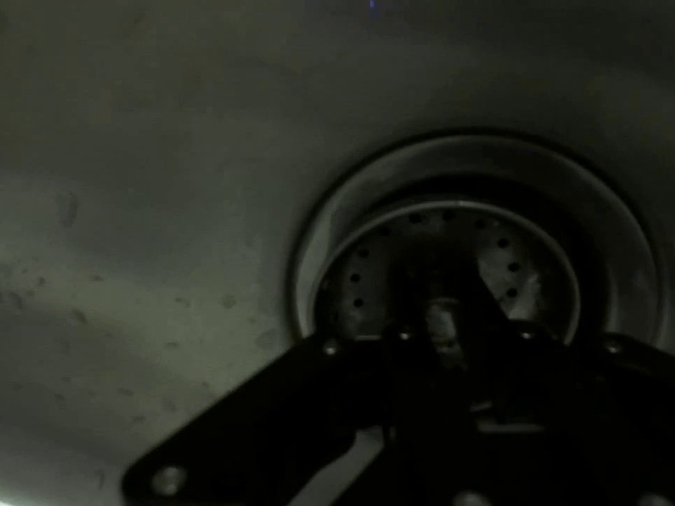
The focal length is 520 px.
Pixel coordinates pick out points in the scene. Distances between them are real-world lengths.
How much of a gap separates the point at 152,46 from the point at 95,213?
0.195ft

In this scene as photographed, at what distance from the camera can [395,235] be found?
16.0 cm

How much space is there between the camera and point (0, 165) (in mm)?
174

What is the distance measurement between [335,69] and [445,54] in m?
0.03

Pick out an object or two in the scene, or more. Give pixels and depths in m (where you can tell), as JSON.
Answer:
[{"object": "drain ring", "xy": [635, 281]}, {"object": "sink plug", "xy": [378, 274], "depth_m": 0.166}]

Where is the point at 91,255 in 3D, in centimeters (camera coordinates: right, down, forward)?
(-8.6, 0.1, 18.1)

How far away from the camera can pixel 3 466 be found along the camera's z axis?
0.669ft

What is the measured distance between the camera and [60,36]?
155 mm

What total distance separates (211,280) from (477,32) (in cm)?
11.4

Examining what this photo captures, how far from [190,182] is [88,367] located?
9.0 cm

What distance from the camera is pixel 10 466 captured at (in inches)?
8.04

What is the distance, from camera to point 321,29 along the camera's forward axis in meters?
0.14

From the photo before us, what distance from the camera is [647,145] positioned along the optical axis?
0.14 meters

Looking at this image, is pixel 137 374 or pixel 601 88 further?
pixel 137 374

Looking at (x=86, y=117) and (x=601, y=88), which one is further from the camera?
(x=86, y=117)

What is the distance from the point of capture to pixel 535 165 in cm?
14.6

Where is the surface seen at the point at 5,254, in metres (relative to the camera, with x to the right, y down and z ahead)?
(-0.119, 0.001, 0.187)
